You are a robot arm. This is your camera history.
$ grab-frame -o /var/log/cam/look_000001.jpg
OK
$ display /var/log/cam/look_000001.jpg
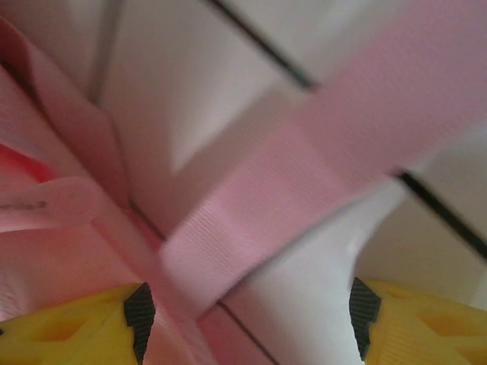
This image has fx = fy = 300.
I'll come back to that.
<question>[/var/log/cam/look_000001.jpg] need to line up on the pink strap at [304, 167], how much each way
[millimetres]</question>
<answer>16 millimeters to the right and 38 millimeters up, roughly.</answer>
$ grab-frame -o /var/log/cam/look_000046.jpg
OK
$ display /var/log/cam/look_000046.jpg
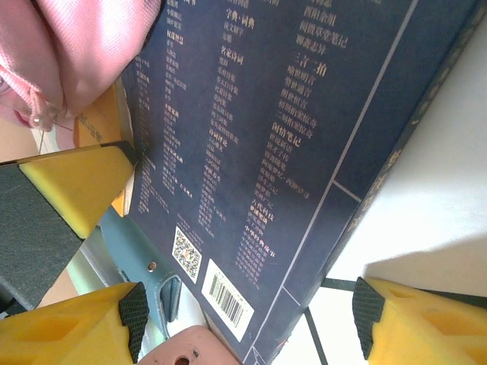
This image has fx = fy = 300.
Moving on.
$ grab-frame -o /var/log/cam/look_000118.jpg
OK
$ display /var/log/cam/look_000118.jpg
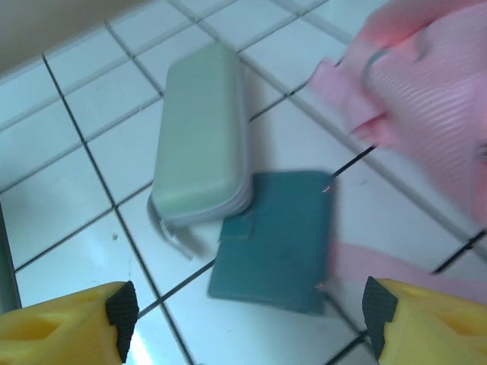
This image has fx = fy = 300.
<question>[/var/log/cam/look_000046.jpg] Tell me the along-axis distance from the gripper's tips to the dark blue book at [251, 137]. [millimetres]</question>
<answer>About 26 millimeters.</answer>
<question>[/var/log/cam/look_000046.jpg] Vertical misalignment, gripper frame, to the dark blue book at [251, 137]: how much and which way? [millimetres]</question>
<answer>43 millimeters up.</answer>
